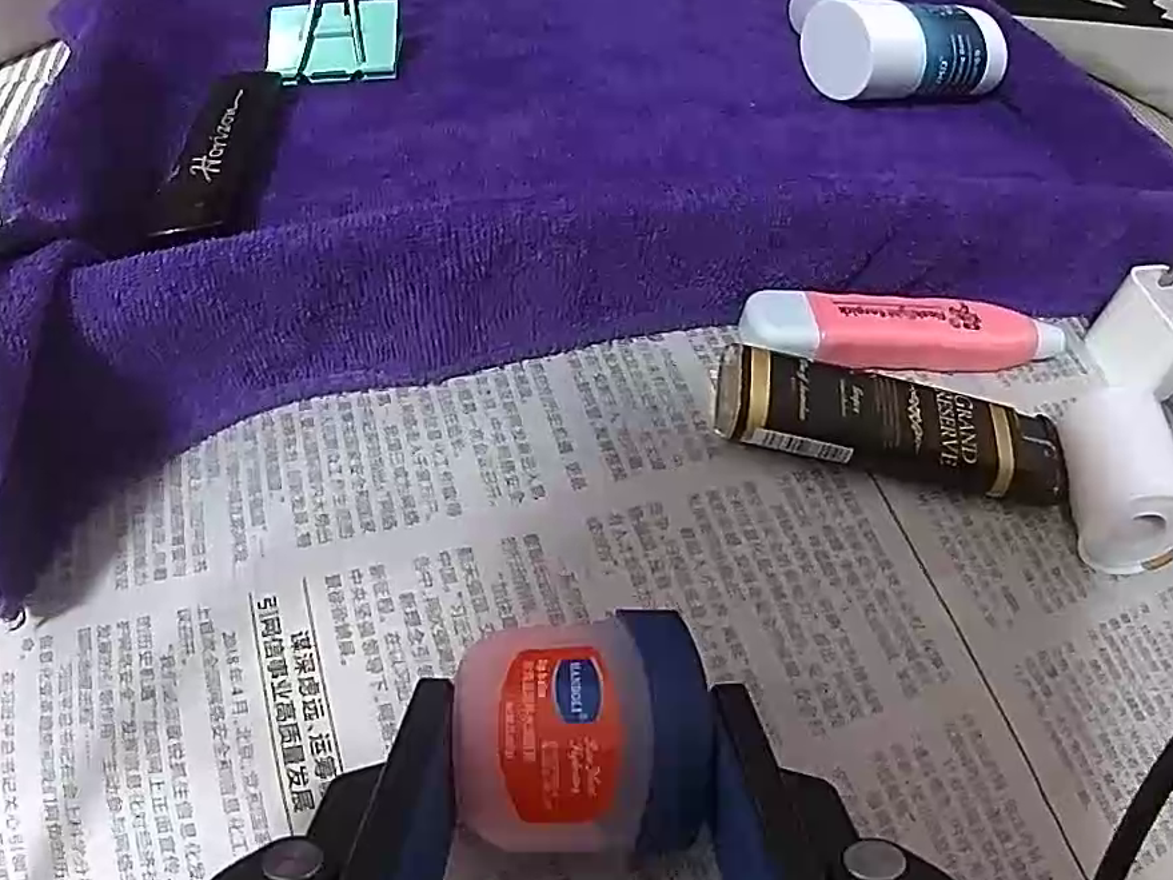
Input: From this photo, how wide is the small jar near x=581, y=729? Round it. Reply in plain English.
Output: Around 3 cm, I'd say.
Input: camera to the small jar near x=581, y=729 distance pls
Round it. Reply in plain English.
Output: Estimated at 10 cm.
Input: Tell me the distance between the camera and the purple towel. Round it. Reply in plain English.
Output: It's roughly 21 cm from the lens.
